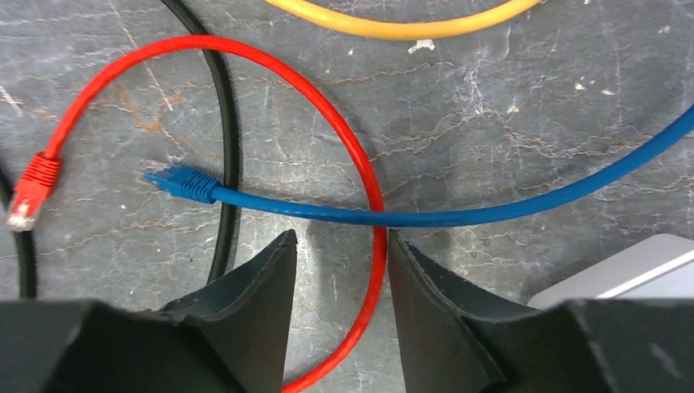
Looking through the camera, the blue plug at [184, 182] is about 16.1 centimeters away.
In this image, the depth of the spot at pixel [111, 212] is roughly 18.4 centimeters.
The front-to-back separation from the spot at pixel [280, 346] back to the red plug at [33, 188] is 6.4 centimeters.
